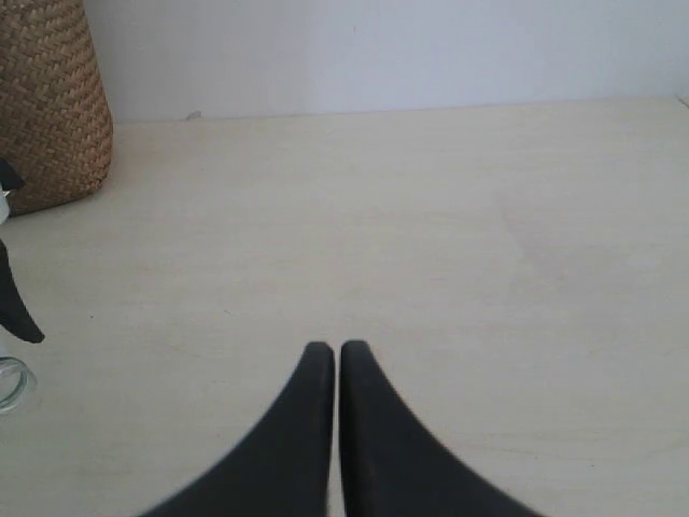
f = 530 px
The estimated depth of the basket seen at <48, 108> from the camera is 0.480 metres.
Of the spot at <290, 124> and the spot at <297, 395>, the camera is closer to the spot at <297, 395>.
Measured from the camera, the spot at <160, 431> is 0.309 metres away.
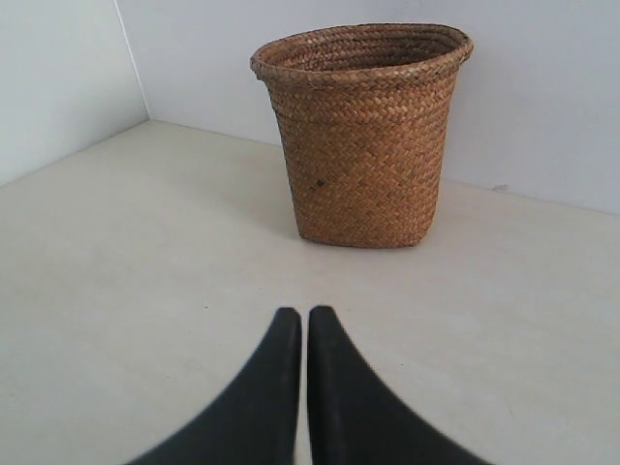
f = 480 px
The estimated depth of the spot at <183, 274> from the camera is 0.626 metres.
Of the side wall seen at <58, 78> and the spot at <512, 209>, the camera is closer to the spot at <512, 209>.
Measured from the camera, the spot at <607, 66> is 0.539 metres away.
